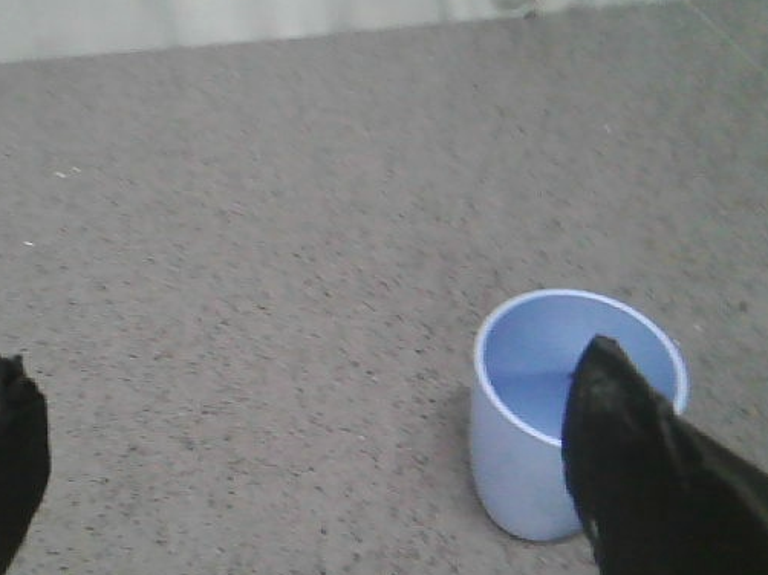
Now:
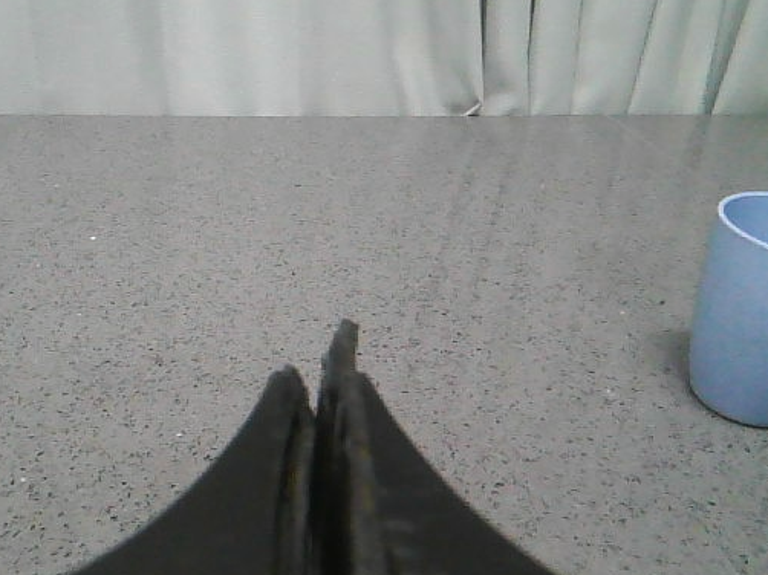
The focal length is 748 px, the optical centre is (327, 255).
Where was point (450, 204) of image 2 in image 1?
[501, 166]
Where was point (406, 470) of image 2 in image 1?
on the gripper
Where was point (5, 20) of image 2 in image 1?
out of view
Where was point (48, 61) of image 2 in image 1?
[35, 0]
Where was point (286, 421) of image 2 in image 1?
on the gripper
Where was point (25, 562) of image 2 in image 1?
out of view
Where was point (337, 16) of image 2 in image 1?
out of view
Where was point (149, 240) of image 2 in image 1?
[169, 251]
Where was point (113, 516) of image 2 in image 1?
out of view
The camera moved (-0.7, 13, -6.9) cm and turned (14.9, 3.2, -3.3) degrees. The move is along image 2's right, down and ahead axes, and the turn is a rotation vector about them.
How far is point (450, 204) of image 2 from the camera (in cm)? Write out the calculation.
Same point in image 1: (501, 166)
Lens distortion: small
Without the rotation = (501, 166) rotated by (-14.9, -3.2, 3.3) degrees = (457, 370)
Parallax in y = 370 - 204 = 166 px
Pixels from centre = 370 - 255 = 115 px
Depth = (focal length * move down - pixels from centre * move ahead) / parallax = (748 * 13 - 115 * (-6.9)) / 166 = (9724 - (-793.5)) / 166 = 10517.5 / 166 = 63.4 cm
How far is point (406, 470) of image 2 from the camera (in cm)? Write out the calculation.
Same point in image 1: it moves with the camera, so can't triangulate
Depth by eye ~ 8.8 cm
